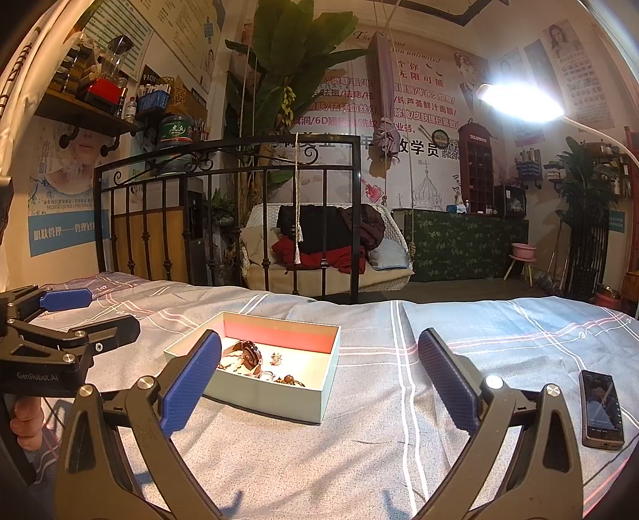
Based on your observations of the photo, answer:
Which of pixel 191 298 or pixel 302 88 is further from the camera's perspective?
pixel 302 88

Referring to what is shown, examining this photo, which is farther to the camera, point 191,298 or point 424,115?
point 424,115

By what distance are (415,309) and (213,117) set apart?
2606 mm

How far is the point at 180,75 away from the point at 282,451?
2385mm

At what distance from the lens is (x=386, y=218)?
1842mm

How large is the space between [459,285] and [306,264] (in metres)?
1.696

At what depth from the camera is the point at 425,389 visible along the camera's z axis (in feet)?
0.780

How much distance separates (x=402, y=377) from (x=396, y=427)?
94mm

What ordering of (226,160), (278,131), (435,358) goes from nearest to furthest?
(435,358), (278,131), (226,160)

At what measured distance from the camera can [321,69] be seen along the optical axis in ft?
5.999

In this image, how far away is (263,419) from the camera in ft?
0.694

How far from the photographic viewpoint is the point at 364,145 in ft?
8.238

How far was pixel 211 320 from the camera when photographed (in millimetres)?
351

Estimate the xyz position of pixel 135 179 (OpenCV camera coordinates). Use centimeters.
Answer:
(-98.6, -43.3, 101.2)

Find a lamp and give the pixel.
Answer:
[518, 102]

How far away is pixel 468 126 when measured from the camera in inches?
94.04

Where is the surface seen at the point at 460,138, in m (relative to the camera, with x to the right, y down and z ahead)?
(1.815, -1.533, 2.481)

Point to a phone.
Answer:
(601, 408)

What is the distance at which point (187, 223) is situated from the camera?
90.3cm
